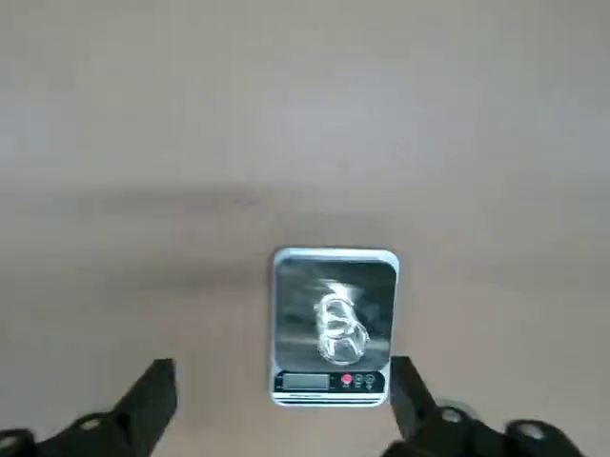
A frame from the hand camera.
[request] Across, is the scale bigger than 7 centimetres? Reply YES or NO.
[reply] YES
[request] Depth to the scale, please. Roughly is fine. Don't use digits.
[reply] forty-two centimetres
